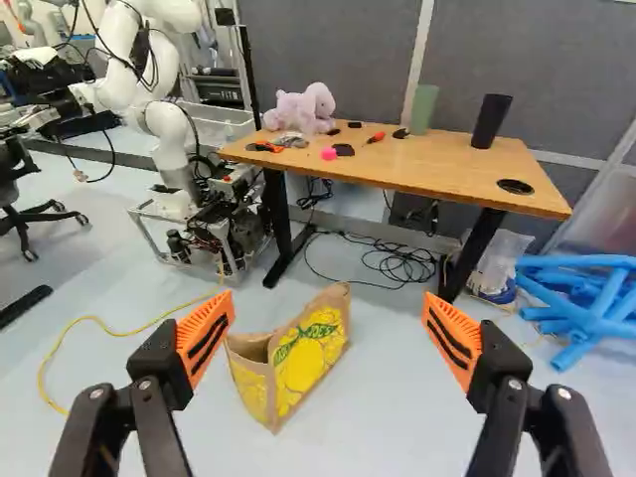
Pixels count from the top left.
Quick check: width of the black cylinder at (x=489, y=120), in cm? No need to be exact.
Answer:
8 cm
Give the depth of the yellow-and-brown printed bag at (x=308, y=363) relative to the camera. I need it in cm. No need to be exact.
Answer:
87 cm
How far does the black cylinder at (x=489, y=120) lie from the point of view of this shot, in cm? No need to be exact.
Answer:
81 cm
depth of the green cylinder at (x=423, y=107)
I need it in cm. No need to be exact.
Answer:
92 cm
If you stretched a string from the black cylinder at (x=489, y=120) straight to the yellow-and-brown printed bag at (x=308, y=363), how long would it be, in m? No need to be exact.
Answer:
1.07 m
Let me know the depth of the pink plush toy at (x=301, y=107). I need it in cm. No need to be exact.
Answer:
91 cm
